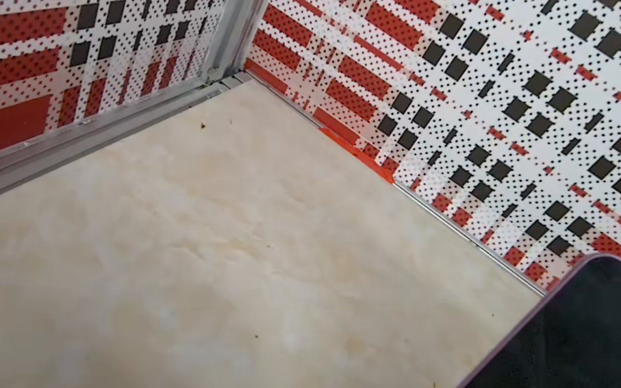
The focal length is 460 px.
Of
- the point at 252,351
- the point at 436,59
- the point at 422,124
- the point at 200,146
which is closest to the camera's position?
the point at 252,351

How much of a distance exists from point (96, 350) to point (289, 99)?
1.395 ft

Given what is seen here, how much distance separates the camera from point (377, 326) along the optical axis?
37.8 cm

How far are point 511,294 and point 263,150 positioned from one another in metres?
0.30

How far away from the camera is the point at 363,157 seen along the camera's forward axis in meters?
0.59

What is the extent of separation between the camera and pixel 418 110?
0.57 meters

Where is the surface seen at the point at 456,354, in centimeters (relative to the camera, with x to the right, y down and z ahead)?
(12.3, 12.6, 40.0)

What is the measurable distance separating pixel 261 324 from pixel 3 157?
250 millimetres

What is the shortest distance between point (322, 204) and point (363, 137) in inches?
7.04

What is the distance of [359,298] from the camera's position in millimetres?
390

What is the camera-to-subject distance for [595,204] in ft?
1.76

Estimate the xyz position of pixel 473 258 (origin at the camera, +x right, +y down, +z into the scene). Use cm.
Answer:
(18.1, 6.6, 51.9)

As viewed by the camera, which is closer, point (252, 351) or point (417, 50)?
point (252, 351)

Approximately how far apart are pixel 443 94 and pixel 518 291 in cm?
22.3

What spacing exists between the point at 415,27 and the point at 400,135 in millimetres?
127

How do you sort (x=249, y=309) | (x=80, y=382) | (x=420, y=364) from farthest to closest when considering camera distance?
(x=420, y=364), (x=249, y=309), (x=80, y=382)

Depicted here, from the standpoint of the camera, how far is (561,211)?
0.56 meters

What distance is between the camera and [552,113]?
511mm

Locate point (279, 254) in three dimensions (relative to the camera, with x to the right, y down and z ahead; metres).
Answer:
(-0.025, 0.046, 0.382)

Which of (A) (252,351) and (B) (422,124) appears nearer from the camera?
(A) (252,351)

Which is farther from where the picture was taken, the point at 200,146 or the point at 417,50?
the point at 417,50

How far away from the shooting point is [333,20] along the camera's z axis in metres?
0.55

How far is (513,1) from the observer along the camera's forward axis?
0.48 meters
